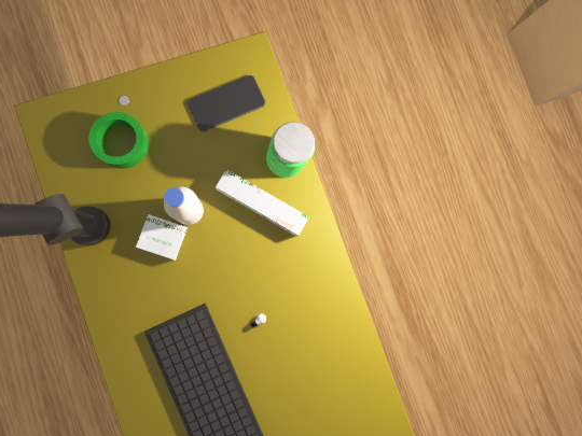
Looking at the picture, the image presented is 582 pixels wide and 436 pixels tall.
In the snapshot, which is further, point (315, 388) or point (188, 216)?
point (315, 388)

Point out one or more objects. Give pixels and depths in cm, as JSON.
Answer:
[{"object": "box", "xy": [261, 202], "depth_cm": 94.4}, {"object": "jar", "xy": [290, 149], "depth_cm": 84.8}, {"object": "phone", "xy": [226, 102], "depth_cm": 98.5}, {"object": "keyboard", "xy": [207, 391], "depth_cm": 92.9}]

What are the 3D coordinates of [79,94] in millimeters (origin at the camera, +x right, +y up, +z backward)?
(-440, 258, -959)

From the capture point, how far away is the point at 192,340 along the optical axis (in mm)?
931

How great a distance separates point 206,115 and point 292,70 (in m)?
1.00

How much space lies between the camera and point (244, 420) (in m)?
0.93

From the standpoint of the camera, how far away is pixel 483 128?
1953 millimetres

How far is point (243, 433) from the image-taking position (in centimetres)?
92.8

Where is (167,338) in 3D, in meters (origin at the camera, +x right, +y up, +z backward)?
(-0.244, -0.238, -0.925)

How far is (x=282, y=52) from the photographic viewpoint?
1.88m

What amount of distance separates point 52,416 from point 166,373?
1046mm

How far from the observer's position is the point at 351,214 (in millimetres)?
1859

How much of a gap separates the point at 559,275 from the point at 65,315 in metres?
1.95

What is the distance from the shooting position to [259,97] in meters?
0.99

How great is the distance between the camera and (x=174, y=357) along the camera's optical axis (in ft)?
3.03

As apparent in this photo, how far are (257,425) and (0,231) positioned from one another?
605mm

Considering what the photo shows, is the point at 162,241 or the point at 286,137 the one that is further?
the point at 162,241

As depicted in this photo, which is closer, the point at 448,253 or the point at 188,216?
the point at 188,216
